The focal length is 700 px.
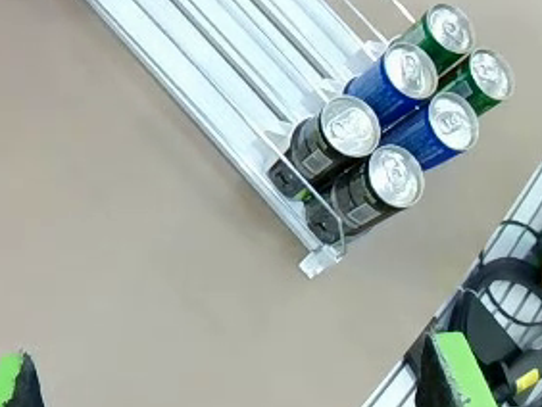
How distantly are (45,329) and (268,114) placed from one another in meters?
0.287

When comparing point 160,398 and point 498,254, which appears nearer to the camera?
point 160,398

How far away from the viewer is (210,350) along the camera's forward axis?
575 millimetres

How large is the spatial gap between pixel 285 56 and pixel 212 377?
32.1 cm

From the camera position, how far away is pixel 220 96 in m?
0.640

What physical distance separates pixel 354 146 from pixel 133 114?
20.3 centimetres

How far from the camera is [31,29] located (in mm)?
591

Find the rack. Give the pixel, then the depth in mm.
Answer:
(218, 6), 673 mm

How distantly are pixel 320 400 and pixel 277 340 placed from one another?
0.066 metres

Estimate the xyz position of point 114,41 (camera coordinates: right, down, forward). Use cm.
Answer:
(-14.3, -15.0, 62.1)

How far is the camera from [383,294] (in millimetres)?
658

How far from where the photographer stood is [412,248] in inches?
27.05

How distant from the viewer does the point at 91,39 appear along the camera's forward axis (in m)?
0.612

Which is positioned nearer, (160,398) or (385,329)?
(160,398)

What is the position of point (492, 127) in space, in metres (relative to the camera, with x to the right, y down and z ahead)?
(0.261, -0.085, 0.785)

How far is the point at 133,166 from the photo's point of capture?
593mm

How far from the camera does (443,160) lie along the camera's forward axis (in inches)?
23.15

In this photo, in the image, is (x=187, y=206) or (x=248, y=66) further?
(x=248, y=66)
